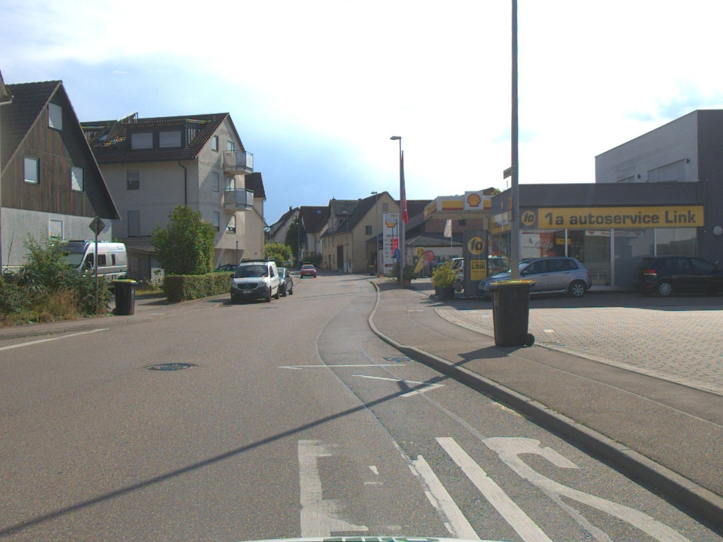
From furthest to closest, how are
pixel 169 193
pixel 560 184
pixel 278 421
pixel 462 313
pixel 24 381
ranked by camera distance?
pixel 169 193 > pixel 560 184 > pixel 462 313 > pixel 24 381 > pixel 278 421

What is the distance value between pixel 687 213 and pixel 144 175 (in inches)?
1429

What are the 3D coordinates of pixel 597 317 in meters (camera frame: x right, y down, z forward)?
(5.48, 1.04, 17.10)

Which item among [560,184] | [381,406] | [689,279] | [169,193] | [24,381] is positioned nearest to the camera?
[381,406]

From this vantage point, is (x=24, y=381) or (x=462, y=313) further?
(x=462, y=313)

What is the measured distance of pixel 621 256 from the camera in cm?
2915

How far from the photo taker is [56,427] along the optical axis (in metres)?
6.86

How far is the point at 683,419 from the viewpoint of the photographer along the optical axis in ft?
21.6

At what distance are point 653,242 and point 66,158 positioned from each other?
28.2 meters

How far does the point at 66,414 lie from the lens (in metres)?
7.35

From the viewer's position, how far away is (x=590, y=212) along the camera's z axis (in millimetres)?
29422

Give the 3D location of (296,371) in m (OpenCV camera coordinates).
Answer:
(-0.93, 1.36, 10.30)

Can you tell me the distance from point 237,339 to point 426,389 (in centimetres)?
686

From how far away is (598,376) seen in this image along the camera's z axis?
28.9 feet

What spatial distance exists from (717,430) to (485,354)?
17.0 ft

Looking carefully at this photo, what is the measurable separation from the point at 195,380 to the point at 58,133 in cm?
3078

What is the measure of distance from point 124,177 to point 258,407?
4755cm

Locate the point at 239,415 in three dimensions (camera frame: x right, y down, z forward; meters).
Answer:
(-1.23, 1.40, 7.38)

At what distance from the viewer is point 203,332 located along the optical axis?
16867 mm

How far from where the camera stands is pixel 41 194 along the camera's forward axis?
34.8 m

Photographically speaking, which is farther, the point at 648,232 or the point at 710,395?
the point at 648,232

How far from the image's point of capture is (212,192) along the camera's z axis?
53.0 m

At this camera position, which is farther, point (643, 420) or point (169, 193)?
point (169, 193)
